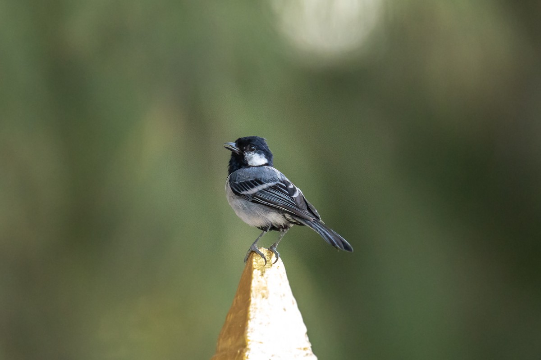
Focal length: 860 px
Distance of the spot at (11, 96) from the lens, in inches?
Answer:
27.3 in from the camera.
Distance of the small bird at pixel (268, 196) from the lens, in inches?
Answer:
24.0 in from the camera.
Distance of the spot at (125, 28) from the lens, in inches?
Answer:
27.7 in from the camera.
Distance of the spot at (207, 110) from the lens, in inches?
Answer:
27.2 in from the camera.
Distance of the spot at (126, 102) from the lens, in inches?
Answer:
27.4 in from the camera.
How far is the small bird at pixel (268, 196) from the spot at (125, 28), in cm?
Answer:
Looks like 20.4 cm.
